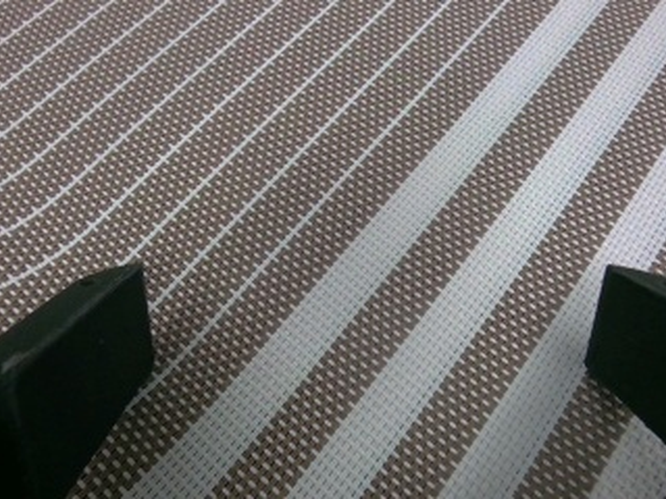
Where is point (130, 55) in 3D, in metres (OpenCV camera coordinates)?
(-0.056, -0.053, 0.123)

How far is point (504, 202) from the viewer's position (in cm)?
11.4

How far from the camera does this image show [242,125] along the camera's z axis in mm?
122

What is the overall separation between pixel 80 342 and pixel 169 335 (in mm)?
33

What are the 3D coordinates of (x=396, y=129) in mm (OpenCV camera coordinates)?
(15, -29, 111)

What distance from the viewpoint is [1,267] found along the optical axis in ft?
0.324

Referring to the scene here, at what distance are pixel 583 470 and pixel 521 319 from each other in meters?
0.030

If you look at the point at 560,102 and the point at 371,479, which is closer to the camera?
the point at 371,479

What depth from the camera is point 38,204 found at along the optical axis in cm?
10.5

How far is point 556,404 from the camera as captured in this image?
0.089 meters

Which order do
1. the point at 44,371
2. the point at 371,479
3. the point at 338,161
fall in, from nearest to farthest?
the point at 44,371 → the point at 371,479 → the point at 338,161

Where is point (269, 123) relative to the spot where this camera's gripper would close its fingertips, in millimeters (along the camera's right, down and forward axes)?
(-26, -42, 8)

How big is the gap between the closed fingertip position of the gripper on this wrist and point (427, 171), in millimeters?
32

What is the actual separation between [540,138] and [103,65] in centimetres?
11.9

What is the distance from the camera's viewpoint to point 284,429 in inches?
3.41

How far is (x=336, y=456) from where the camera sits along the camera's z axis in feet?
0.277

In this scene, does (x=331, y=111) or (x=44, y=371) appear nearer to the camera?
(x=44, y=371)

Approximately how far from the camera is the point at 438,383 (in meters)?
0.092

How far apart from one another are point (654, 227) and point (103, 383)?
115 millimetres

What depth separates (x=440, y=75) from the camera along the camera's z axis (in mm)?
126

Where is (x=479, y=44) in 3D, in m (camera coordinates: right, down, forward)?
(0.042, -0.059, 0.130)

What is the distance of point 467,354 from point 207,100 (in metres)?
0.094

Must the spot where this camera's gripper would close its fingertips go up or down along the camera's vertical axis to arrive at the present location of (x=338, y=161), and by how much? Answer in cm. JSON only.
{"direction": "up", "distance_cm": 3.0}

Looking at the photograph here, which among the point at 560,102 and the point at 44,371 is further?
the point at 560,102

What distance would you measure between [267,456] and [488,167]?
0.283ft

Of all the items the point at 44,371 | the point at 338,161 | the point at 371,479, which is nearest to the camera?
the point at 44,371

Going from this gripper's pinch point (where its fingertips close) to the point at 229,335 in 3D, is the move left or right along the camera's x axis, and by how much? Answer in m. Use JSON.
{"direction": "left", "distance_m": 0.030}
